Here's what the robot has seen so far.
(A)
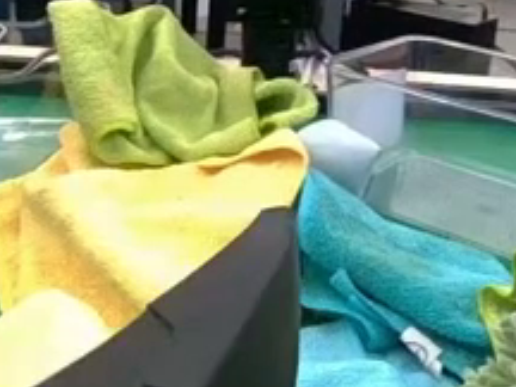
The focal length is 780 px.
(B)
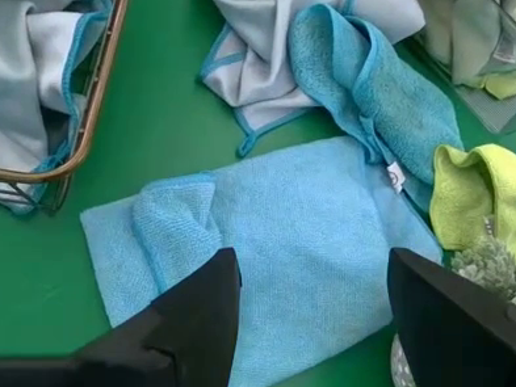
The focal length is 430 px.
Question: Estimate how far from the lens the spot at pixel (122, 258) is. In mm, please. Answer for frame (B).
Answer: approx. 285 millimetres

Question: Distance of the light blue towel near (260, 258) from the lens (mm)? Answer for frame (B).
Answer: approx. 295 millimetres

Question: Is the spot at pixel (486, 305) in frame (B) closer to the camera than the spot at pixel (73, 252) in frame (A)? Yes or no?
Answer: yes

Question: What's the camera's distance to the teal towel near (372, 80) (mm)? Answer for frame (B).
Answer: approx. 337 millimetres

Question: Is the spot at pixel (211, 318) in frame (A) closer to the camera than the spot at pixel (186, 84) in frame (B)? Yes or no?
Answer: yes

